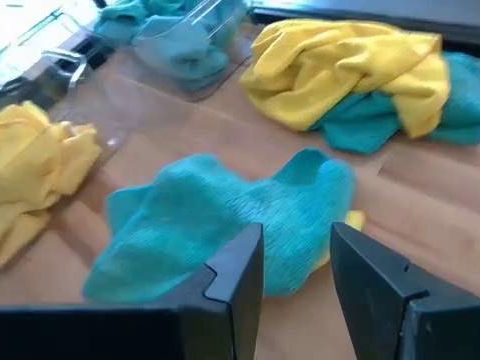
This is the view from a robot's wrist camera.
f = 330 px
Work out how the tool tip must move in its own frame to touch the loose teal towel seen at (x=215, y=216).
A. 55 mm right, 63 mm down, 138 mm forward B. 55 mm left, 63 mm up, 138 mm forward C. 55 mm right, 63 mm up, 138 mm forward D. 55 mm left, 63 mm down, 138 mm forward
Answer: D
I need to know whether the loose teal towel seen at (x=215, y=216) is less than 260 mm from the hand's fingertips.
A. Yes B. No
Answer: A
